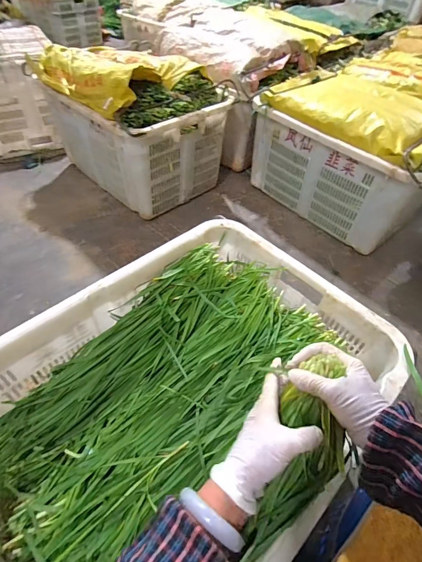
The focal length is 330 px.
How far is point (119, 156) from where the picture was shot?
1.11m

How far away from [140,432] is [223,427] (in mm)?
139

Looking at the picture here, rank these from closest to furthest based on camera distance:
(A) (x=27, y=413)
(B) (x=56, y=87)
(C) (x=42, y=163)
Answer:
1. (A) (x=27, y=413)
2. (B) (x=56, y=87)
3. (C) (x=42, y=163)

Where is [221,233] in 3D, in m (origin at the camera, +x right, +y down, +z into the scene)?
(0.024, -0.105, 0.724)

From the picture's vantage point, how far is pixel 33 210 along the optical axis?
4.317 feet

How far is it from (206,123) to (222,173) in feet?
1.33

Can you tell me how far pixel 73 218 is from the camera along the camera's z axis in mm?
1279

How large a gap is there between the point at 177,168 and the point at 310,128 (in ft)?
1.56

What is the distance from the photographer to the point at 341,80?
3.871 ft

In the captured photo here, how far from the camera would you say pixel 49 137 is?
5.361ft

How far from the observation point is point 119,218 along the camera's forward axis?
1274 millimetres

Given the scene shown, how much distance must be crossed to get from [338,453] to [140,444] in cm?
31.7

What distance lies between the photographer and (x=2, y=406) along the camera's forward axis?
558mm

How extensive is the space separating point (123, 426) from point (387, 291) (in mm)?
960

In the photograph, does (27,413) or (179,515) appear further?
(27,413)

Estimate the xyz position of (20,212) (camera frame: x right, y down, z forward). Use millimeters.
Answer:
(-761, -274, 1306)

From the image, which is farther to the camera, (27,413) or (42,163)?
(42,163)

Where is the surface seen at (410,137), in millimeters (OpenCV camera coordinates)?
(588, -422, 962)

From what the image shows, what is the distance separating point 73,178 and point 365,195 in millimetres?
1207

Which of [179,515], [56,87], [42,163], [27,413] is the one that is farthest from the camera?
[42,163]

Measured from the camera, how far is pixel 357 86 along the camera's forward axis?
46.06 inches

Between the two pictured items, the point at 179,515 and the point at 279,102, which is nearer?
the point at 179,515

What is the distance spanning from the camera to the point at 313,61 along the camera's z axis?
1.50 meters
